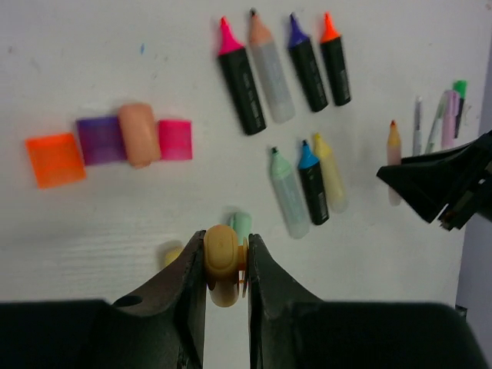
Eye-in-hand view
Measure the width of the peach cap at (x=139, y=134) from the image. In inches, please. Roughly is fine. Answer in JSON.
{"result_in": 1}

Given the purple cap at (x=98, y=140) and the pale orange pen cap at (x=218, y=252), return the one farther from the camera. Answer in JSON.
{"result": "purple cap"}

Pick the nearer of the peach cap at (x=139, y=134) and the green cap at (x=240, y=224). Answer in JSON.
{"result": "peach cap"}

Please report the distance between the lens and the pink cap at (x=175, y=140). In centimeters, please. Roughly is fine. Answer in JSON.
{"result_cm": 22}

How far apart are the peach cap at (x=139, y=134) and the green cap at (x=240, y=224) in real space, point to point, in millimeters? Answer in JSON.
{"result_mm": 113}

